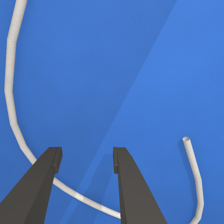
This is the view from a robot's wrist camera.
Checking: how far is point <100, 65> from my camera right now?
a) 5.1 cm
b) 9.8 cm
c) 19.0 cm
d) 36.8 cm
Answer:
b) 9.8 cm
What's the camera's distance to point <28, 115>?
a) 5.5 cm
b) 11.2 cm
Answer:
b) 11.2 cm
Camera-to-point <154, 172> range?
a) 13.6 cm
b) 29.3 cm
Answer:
a) 13.6 cm
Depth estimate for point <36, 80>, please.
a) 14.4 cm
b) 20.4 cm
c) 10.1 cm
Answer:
c) 10.1 cm
